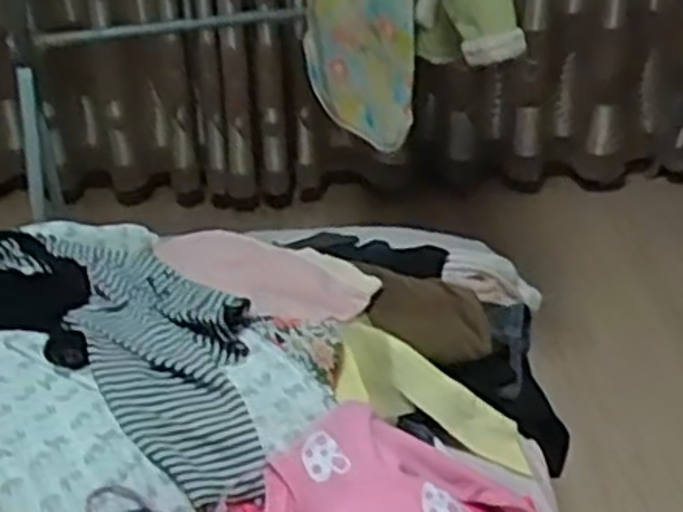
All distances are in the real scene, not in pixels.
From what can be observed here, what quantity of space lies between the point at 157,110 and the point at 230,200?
295 mm

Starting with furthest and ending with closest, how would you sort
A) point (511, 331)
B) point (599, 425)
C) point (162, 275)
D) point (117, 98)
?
point (117, 98) > point (599, 425) > point (511, 331) > point (162, 275)

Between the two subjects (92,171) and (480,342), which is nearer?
(480,342)

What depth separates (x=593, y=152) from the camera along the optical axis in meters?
2.588

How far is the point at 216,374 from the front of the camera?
880 millimetres

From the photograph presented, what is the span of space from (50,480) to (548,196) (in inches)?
79.06

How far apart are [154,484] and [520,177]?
192.9cm

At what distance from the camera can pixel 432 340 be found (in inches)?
43.47

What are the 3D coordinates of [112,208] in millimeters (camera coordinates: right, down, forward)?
(-559, -116, 2325)

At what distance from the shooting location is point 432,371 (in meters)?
1.087

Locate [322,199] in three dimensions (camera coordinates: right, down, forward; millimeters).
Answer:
(-50, -147, 2477)

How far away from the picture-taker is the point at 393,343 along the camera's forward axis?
1069 millimetres

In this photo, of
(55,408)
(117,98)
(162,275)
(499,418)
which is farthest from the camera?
(117,98)

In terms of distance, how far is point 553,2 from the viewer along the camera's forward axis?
2.328 metres

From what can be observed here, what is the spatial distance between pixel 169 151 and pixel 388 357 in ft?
4.892

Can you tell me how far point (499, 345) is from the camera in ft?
3.846

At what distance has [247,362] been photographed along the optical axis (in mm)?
912

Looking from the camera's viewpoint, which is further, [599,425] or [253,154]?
[253,154]

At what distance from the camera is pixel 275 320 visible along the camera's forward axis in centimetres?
98.5

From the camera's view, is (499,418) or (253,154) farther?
(253,154)

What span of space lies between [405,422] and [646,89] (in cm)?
182.3

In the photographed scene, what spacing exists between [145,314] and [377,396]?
256 millimetres

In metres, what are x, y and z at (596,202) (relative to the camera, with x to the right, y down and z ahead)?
(0.692, -0.145, 2.580)
